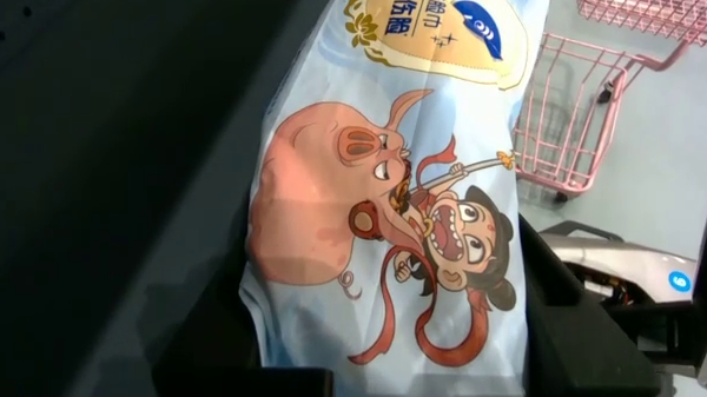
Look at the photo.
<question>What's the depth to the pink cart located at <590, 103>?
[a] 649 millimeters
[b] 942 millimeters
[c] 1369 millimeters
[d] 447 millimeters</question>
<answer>c</answer>
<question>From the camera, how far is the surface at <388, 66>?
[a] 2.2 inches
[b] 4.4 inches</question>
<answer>b</answer>
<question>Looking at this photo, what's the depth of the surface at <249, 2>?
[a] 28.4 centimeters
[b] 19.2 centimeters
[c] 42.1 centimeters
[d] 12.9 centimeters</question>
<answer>a</answer>
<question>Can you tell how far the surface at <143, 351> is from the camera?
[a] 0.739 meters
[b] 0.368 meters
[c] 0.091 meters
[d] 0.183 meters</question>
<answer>d</answer>
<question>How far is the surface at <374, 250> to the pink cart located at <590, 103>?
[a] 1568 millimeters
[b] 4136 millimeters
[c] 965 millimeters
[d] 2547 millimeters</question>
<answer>a</answer>
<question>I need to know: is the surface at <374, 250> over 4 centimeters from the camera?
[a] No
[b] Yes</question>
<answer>b</answer>
